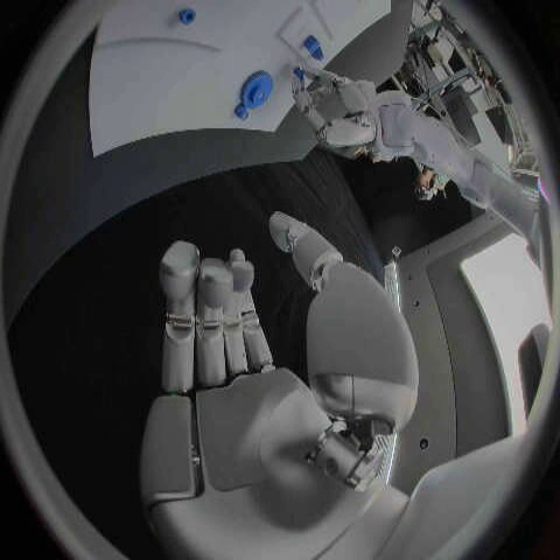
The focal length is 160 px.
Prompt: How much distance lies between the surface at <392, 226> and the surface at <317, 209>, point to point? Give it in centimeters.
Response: Around 266.6 cm, point to point.

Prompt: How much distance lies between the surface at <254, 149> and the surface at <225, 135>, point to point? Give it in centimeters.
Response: Around 14.0 cm, point to point.

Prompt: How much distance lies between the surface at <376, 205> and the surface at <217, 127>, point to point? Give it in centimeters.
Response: Around 364.4 cm, point to point.

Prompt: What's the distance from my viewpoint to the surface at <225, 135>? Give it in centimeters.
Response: Depth: 25.8 cm.

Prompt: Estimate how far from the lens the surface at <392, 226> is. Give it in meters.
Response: Looks like 2.908 m.

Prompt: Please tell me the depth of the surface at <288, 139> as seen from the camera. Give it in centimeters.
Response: That's 44.8 cm.

